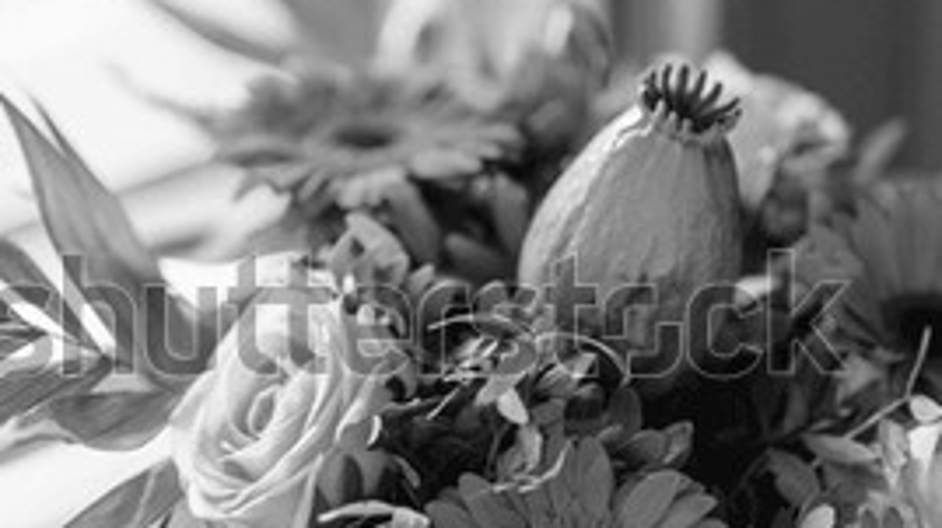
Query: I want to know how far the poppy seed pod is from the camera. Reply in plain English.
Result: About 84.2 cm from the camera.
Query: camera to the white rose at (x=278, y=414) distance pls
Reply in plain English.
Result: 82.9 cm.
Query: How far apart, point to point, are the poppy seed pod at (x=646, y=225) and the white rose at (x=278, y=414)? Reply in plain English.
Result: I'd say 8.7 cm.
